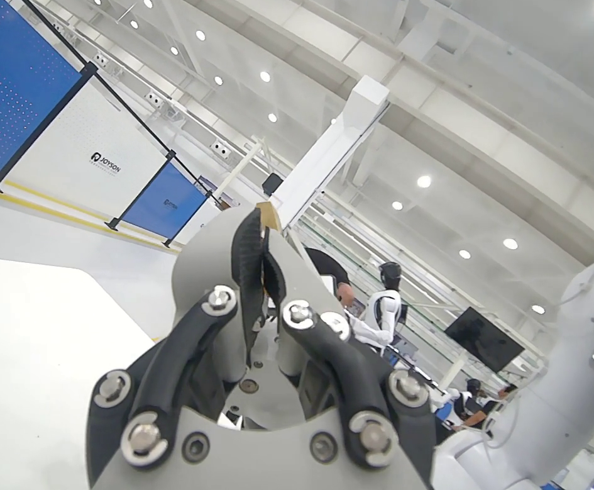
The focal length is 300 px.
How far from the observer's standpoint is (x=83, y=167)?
250.5 cm

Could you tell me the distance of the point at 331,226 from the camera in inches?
272.88

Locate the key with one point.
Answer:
(268, 213)

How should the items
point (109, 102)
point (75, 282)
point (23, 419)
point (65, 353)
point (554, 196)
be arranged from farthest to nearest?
point (554, 196)
point (109, 102)
point (75, 282)
point (65, 353)
point (23, 419)

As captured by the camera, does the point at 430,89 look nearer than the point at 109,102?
No

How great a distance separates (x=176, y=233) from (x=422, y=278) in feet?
16.871

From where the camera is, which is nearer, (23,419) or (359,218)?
(23,419)

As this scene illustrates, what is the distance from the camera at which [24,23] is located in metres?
1.446

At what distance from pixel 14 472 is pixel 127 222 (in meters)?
3.818

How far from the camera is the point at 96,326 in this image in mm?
516

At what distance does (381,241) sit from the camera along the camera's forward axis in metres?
6.766

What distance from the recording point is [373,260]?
6805 mm

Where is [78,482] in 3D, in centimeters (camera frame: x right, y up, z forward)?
(-22.2, -24.5, 27.7)

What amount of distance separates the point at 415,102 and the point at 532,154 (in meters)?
1.641

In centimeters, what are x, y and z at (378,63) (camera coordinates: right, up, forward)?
(118.0, 263.0, 431.8)

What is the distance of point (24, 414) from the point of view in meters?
0.289

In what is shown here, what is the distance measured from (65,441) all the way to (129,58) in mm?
8098

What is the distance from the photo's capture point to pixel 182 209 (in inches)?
174.82
